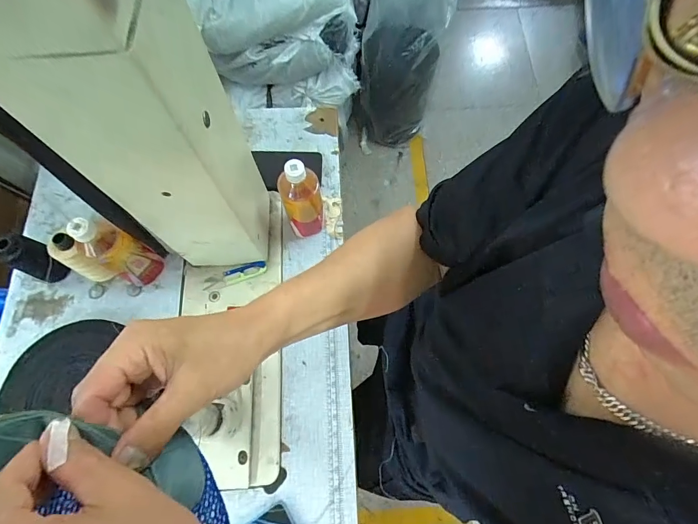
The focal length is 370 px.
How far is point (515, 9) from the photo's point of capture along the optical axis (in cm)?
150.0

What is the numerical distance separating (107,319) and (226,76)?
0.850 m

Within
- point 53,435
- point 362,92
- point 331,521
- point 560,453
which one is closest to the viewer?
point 53,435

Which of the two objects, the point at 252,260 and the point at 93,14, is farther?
the point at 252,260

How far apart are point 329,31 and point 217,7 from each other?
315mm

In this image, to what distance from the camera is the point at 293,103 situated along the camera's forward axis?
50.25 inches

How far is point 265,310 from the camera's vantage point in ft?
0.913

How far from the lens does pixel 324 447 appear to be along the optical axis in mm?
580

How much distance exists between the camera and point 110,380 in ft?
0.726

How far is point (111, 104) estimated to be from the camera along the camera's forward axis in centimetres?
32.2

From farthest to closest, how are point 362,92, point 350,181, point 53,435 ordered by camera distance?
point 350,181 → point 362,92 → point 53,435

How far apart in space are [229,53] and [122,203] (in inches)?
35.33

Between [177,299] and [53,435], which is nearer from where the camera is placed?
[53,435]

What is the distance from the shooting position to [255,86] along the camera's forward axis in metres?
1.198

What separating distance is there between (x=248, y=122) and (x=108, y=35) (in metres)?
0.553

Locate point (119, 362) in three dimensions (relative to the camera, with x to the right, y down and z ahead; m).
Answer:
(-0.140, 0.061, 0.224)

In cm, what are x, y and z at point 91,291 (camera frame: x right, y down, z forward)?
(-46.2, 5.3, 66.2)

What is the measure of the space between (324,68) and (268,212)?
0.658 metres

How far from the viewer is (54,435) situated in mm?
190

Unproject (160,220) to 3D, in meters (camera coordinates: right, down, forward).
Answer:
(-0.255, -0.056, 0.500)

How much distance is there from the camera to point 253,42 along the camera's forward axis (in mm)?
1077

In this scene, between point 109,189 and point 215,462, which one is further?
point 215,462

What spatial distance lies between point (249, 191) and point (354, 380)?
0.867 m
